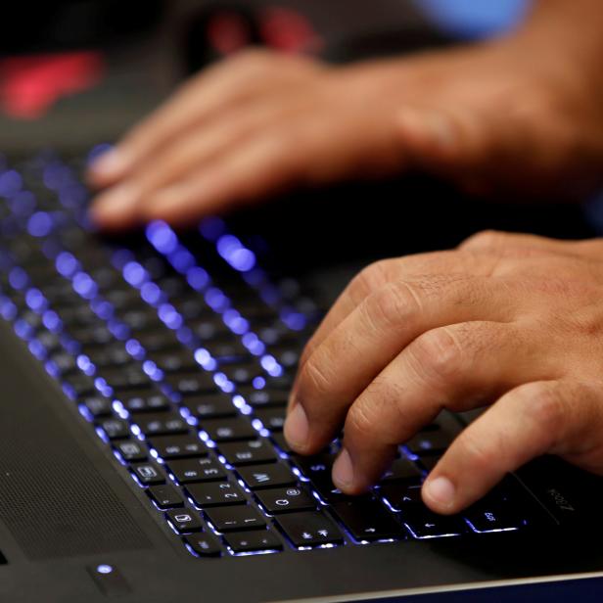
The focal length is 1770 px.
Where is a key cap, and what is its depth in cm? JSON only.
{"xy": [367, 520], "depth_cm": 52.8}
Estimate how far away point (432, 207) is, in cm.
76.9
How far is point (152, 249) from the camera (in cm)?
74.2
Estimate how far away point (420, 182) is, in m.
0.779
